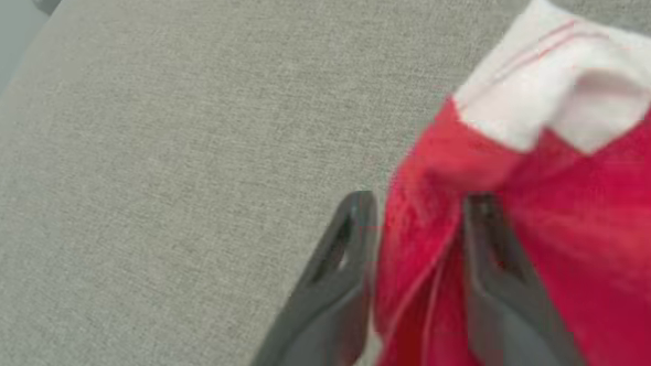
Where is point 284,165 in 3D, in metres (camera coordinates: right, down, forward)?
(-0.017, -0.007, 0.246)

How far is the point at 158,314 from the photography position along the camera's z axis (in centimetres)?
25.5

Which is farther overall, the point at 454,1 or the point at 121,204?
the point at 121,204

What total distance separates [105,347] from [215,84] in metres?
0.139

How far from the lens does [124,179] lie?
0.312m

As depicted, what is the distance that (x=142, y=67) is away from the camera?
1.150 feet

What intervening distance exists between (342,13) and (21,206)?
24.3 cm

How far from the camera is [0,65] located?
890 millimetres

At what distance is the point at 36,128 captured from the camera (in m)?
0.404

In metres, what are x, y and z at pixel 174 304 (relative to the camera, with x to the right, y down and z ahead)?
(-0.065, 0.054, 0.252)

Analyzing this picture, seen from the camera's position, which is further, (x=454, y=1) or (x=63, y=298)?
(x=63, y=298)

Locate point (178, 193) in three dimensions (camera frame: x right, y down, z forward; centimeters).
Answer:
(-7.1, 0.5, 27.9)

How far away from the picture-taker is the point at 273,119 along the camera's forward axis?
10.32 inches

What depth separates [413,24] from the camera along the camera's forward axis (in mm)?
239

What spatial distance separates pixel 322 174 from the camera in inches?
9.13

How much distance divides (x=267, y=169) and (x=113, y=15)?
233mm

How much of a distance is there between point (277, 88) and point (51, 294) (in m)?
0.165

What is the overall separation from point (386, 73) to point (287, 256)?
0.289 feet

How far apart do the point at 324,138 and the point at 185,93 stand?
0.359 feet

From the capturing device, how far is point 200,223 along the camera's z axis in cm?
26.3
